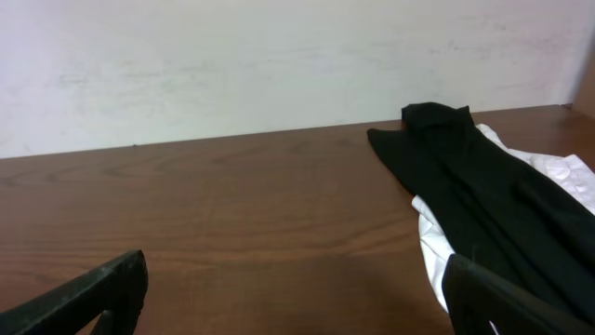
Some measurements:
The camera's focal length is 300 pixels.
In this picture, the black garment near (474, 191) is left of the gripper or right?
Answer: Right.
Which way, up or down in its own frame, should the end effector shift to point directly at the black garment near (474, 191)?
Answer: Shift down.
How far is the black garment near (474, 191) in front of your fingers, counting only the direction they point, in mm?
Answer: 226 millimetres or so.
